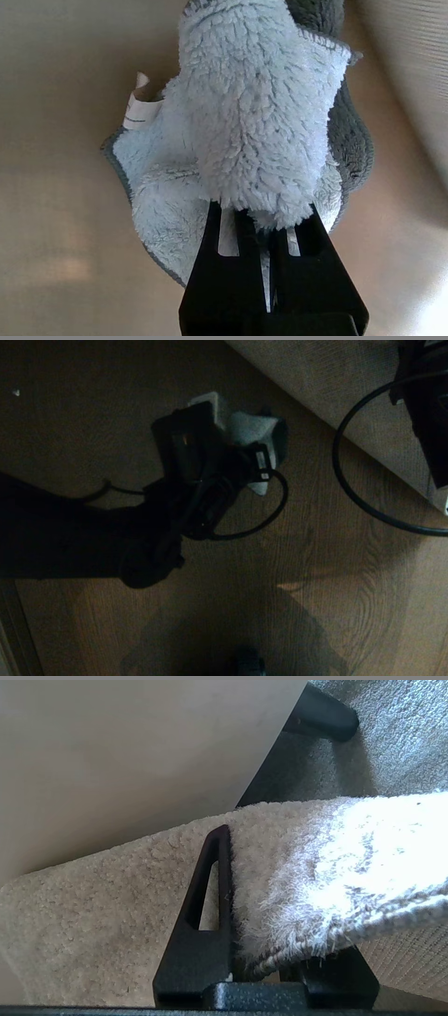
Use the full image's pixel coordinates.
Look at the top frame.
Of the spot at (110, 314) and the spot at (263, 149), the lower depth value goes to the spot at (263, 149).
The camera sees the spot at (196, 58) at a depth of 0.10 m.
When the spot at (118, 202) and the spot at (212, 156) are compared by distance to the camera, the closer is the spot at (212, 156).
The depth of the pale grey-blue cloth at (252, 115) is 0.10 m.
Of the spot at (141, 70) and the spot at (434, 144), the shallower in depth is the spot at (141, 70).
